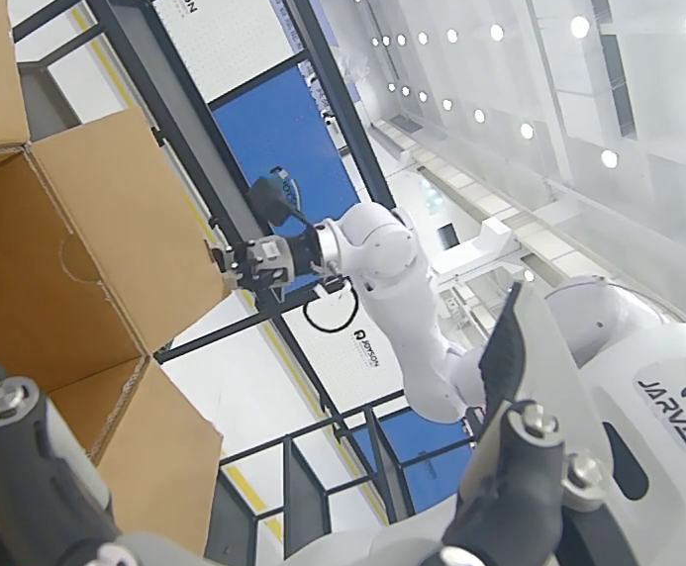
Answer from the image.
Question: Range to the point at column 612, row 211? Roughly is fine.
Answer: 241in

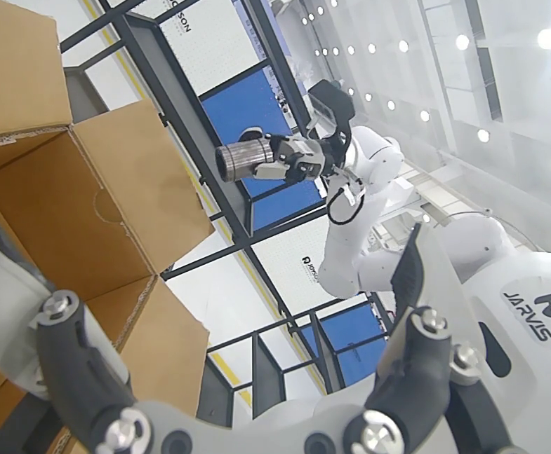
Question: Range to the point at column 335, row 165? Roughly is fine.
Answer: 21in

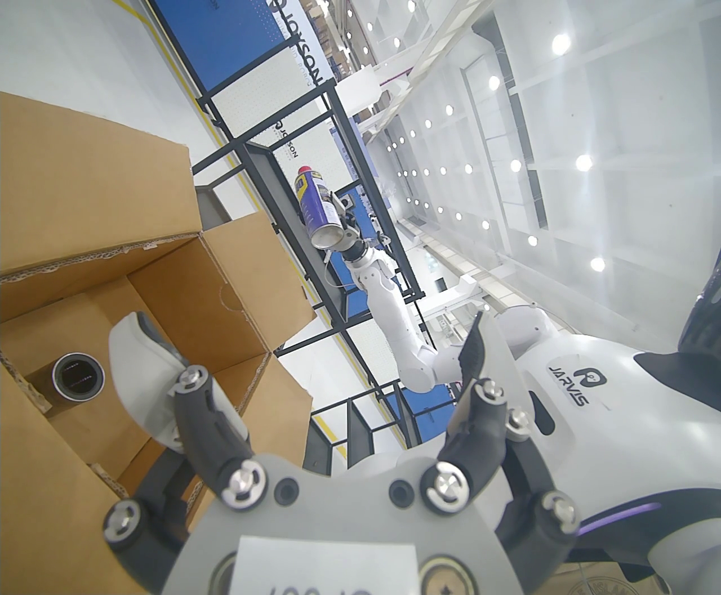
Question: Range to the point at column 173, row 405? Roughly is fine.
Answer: 3in

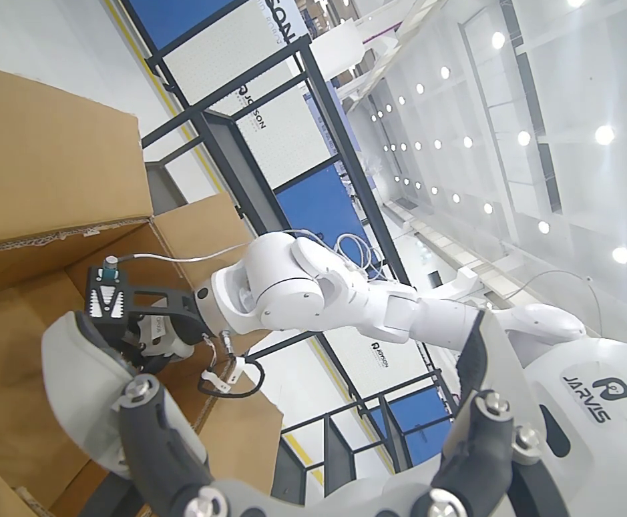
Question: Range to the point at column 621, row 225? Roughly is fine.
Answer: 170in

